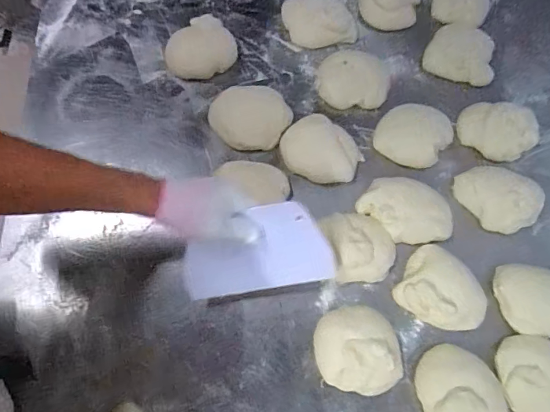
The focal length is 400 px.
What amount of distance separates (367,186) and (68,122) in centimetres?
49.6

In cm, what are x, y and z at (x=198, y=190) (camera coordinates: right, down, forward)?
(-8.6, -1.8, 45.2)

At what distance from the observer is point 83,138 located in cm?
64.9

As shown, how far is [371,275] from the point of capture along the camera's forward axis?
576 millimetres

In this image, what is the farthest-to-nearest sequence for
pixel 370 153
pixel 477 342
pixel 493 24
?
1. pixel 493 24
2. pixel 370 153
3. pixel 477 342

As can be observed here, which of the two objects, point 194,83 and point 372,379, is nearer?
point 372,379

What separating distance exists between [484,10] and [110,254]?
2.554 feet

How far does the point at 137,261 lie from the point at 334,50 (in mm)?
481

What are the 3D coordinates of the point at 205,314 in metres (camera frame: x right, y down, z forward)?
(-0.097, 0.153, 0.565)

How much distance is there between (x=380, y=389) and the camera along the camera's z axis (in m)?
0.523

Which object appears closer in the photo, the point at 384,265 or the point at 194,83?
the point at 384,265

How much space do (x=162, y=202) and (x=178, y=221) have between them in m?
0.030

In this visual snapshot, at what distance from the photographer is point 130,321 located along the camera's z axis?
0.562 metres

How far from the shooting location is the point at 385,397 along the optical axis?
54.0 centimetres

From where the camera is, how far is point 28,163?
1.294 ft

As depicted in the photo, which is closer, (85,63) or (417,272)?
(417,272)

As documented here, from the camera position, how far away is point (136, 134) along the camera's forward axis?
65.7 centimetres

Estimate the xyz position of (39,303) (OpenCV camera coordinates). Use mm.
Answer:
(-330, 137, 563)

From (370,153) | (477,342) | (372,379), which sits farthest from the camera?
(370,153)

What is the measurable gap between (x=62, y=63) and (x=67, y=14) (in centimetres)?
9.3

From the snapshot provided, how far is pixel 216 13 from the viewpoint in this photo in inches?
28.59

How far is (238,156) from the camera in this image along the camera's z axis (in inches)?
25.14

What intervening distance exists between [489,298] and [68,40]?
79.9 cm
